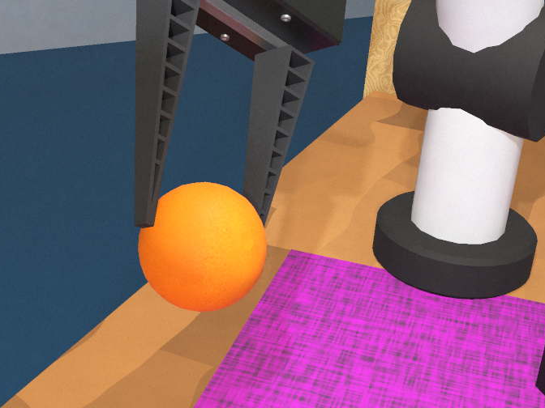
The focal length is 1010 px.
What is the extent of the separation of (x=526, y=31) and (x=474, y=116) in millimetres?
72

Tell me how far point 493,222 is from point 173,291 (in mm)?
374

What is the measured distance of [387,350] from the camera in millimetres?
689

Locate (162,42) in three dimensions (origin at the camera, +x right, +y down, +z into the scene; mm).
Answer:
(-50, -74, 467)

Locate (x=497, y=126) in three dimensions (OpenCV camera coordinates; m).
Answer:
(0.160, -0.055, 0.716)

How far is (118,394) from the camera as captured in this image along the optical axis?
2.043 ft

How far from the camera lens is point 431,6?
0.715 meters

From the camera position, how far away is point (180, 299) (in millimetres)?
459

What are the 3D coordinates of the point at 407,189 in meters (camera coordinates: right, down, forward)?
(0.124, -0.014, 0.931)

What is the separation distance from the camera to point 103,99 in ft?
9.334

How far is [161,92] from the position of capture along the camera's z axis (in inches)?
18.26

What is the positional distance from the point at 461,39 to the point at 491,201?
0.130 m

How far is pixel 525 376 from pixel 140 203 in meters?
0.335

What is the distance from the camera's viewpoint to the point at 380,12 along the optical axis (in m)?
1.133

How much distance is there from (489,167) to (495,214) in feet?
0.139

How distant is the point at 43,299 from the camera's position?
189.4 cm

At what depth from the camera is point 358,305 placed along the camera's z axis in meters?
0.738
